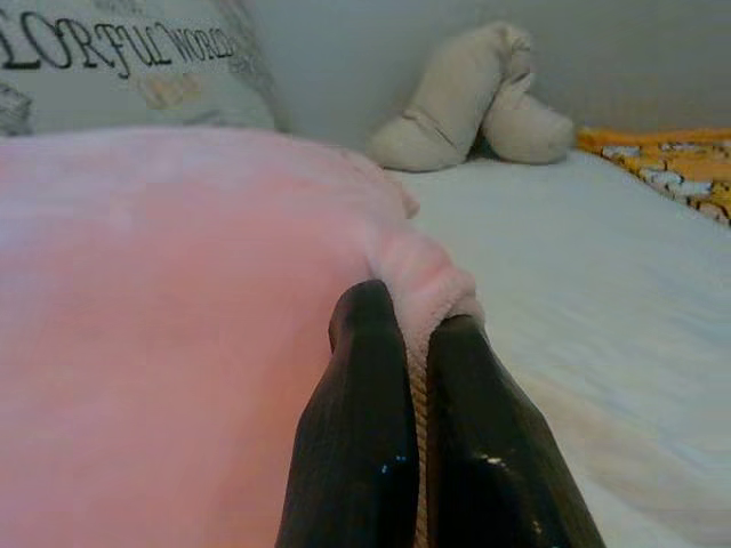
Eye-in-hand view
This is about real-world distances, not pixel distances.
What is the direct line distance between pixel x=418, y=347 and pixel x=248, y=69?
Roughly 1027 millimeters in a straight line.

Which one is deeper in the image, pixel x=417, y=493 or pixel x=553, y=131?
The farther one is pixel x=553, y=131.

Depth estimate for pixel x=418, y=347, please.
Looks like 77 millimeters.

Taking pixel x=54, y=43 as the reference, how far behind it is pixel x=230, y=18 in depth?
481 millimeters, approximately.

